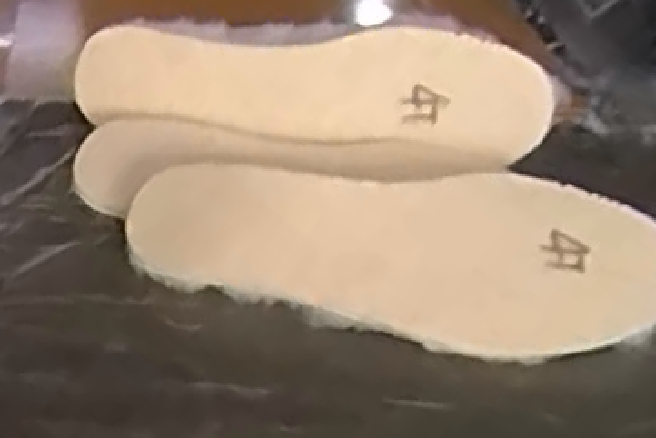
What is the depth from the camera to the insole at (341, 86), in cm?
58.2
